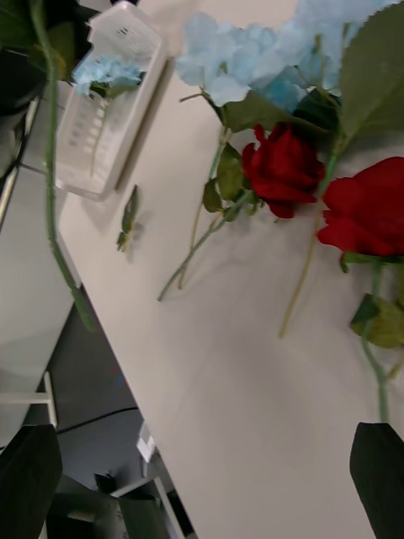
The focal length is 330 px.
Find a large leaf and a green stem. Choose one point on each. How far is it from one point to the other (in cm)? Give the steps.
Large leaf: at (372, 76), depth ≈ 23.1 cm
Green stem: at (382, 381), depth ≈ 22.6 cm
Gap in the image plane ≈ 21.4 cm
Depth gap = 23.1 − 22.6 = 0.5 cm
Straight-line distance = √(gap in the image plane² + depth gap²) = √(21.4² + 0.5²) = 21.4 cm
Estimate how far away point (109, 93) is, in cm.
78.3
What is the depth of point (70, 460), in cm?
240.6
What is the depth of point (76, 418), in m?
2.487
